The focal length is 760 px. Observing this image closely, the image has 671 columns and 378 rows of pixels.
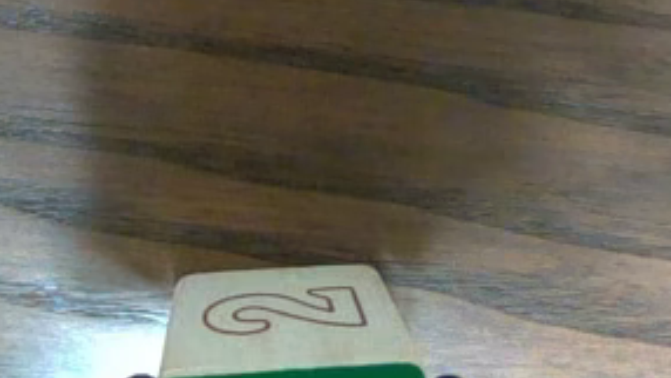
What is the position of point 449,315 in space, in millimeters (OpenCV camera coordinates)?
(17, 19, 117)

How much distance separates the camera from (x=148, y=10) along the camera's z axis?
0.10m

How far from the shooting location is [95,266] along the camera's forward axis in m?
0.11

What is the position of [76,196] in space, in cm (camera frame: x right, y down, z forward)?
(-3.7, 0.1, 10.5)

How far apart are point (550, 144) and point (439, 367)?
3.8 centimetres

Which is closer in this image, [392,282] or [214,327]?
[214,327]

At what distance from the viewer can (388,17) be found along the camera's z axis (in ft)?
0.34

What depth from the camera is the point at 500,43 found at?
0.11m

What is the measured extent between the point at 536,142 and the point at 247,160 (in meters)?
0.04

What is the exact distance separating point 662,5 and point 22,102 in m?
0.09

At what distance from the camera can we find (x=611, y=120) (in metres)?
0.11

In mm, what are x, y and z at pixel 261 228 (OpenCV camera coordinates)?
(-11, 6, 110)

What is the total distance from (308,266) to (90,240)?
3.2 cm

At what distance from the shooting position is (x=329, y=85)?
0.11 meters

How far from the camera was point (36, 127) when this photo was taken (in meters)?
0.10

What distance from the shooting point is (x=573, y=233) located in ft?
0.38

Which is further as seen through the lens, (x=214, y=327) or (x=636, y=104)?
(x=636, y=104)

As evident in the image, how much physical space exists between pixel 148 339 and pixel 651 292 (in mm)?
76

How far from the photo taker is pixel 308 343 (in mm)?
87
